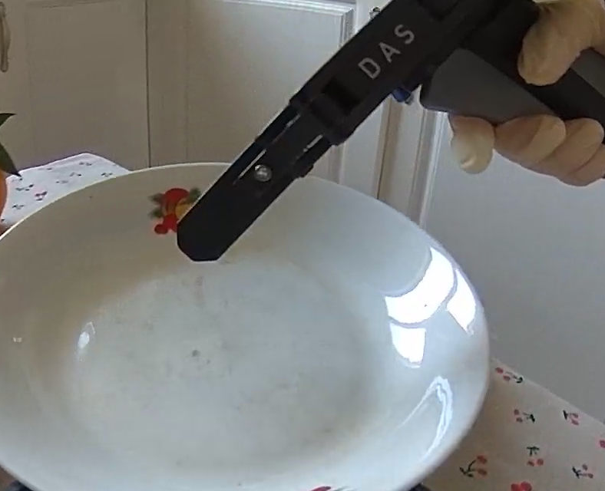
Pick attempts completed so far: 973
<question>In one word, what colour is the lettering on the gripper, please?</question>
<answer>White</answer>
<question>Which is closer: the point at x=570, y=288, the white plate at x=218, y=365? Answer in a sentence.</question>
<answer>It looks like the white plate at x=218, y=365 is nearer.</answer>
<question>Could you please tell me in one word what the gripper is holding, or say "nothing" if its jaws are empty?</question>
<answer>Nothing</answer>
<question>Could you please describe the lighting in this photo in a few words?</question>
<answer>Bright, with glare on the dish</answer>
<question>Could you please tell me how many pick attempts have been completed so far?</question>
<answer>So far, 973 pick attempts have been completed.</answer>
